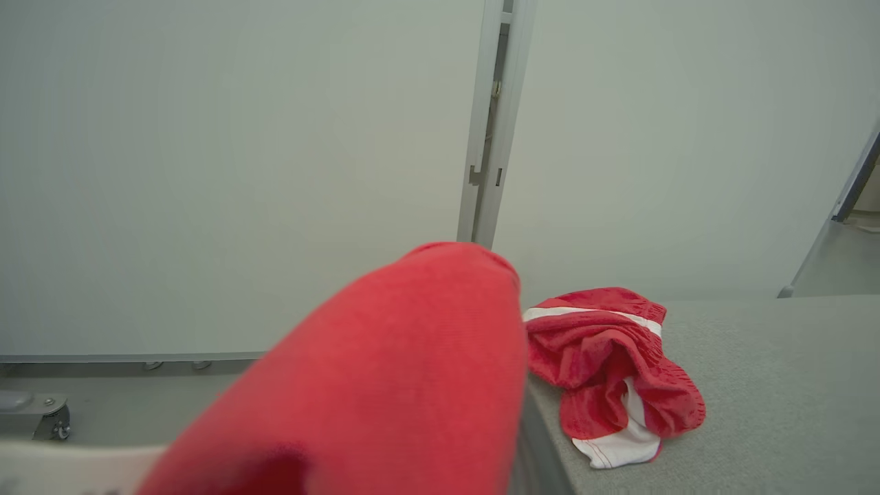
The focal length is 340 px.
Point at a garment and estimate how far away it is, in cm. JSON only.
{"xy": [630, 404], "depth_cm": 27.1}
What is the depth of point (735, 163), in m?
0.69
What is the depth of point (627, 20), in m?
0.55
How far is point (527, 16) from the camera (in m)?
0.52
